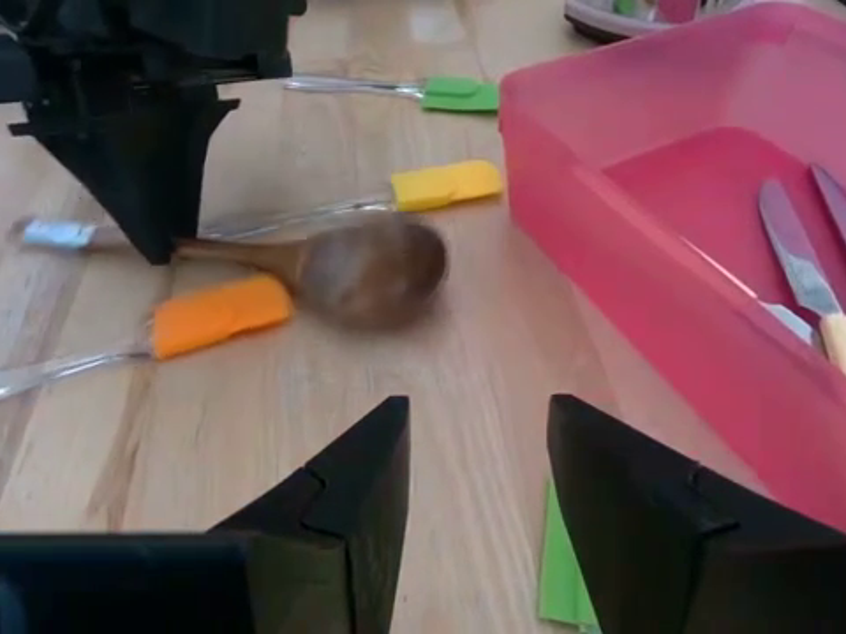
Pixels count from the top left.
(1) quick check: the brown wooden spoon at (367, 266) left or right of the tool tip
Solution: left
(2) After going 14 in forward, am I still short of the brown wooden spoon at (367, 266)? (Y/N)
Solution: N
